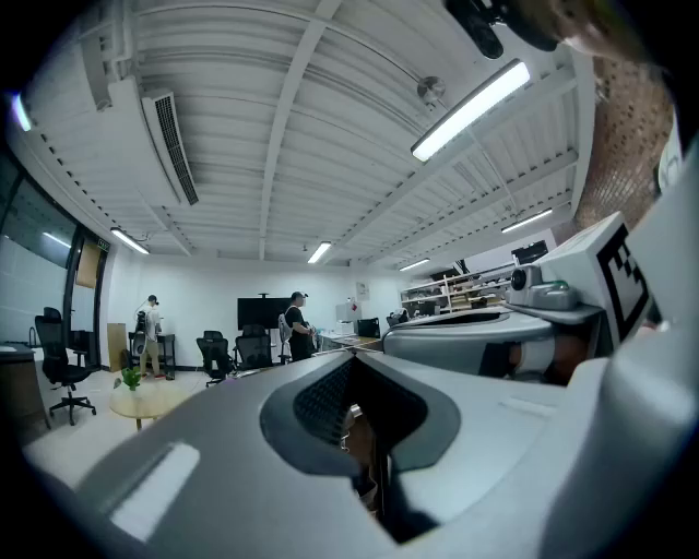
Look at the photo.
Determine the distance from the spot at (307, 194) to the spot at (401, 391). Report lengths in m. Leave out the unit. 2.71
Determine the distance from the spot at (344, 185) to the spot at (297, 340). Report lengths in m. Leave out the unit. 2.51
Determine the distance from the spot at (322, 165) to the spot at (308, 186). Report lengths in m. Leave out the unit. 0.40
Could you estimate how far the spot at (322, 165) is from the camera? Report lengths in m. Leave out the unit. 1.97
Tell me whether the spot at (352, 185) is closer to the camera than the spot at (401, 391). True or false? False
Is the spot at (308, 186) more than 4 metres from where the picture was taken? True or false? False
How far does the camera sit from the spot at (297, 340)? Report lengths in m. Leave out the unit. 2.40
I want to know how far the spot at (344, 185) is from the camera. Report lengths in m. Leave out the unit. 2.35
